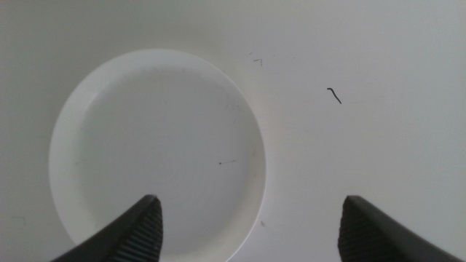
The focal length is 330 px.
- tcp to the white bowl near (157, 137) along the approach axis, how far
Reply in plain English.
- The forward offset of the white bowl near (157, 137) from the gripper's fingertips along the gripper's pointing direction is 6.5 inches.
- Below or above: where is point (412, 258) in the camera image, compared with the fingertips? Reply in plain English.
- In the camera image, point (412, 258) is below the fingertips.
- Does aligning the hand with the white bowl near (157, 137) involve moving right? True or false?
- false
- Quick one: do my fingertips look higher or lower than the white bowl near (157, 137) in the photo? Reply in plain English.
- In the photo, the fingertips appear lower than the white bowl near (157, 137).
